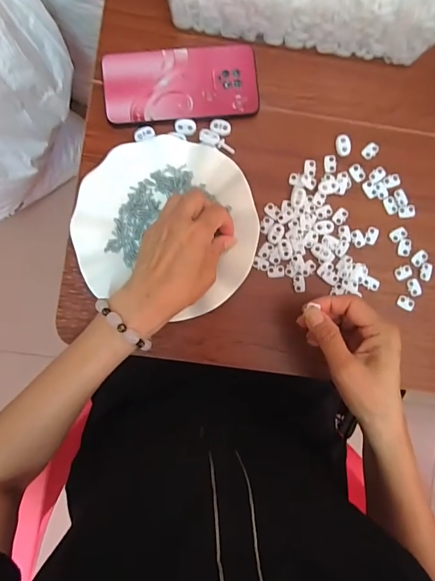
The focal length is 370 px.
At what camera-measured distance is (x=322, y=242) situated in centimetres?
40.9

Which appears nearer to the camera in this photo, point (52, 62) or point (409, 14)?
point (409, 14)

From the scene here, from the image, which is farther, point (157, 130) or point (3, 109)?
point (3, 109)

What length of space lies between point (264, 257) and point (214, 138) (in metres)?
0.140

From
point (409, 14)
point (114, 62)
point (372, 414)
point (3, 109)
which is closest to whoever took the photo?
point (372, 414)

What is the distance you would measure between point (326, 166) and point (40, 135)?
504mm

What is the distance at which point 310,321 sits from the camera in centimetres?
34.0

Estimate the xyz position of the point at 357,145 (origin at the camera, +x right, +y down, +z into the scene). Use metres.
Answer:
(0.156, -0.160, 0.416)

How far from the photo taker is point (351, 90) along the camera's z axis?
425 millimetres

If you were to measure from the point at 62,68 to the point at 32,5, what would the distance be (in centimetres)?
8.6

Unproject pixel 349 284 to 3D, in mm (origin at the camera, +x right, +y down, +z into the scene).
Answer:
(144, -6, 410)

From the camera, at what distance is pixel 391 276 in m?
0.416

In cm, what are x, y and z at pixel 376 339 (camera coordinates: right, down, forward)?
(13.6, 4.2, 32.0)

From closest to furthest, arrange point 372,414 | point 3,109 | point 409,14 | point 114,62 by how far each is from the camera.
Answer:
point 372,414 → point 409,14 → point 114,62 → point 3,109

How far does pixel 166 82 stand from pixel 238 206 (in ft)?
0.508

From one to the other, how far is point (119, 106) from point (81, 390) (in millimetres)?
291

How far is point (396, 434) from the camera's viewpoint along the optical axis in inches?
12.80

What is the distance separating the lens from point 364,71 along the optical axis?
427mm

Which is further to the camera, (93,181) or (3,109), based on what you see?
(3,109)

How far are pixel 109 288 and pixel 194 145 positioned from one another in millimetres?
171

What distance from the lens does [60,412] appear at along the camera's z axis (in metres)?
0.330

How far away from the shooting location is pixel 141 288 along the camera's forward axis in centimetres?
32.9

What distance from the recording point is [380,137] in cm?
41.7
